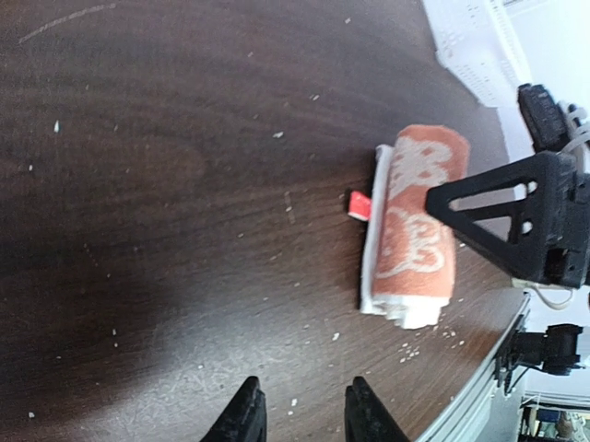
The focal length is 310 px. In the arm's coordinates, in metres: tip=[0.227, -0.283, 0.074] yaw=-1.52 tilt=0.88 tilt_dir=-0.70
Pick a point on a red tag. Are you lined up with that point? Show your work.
Red tag: pixel (359, 207)
Going straight down, the gripper lands at: (221, 353)
Gap right in the image ≈ 0.094 m
Gap up in the image ≈ 0.088 m
Image right, in the arm's axes = (cos(yaw), sin(yaw)) = (cos(-1.52), sin(-1.52)) = (0.051, -0.999)
Image up, in the arm's axes = (-sin(yaw), cos(yaw)) = (0.999, 0.051)
Move = gap right * image right + gap up * image up = 0.094 * (0.051, -0.999) + 0.088 * (0.999, 0.051) = (0.093, -0.089) m
Target = tip + move = (0.227, -0.283) + (0.093, -0.089) = (0.320, -0.372) m
Distance to move = sqrt(0.093^2 + (-0.089)^2) = 0.129 m
Lined up (within 0.02 m)? 0.129 >= 0.02, so no
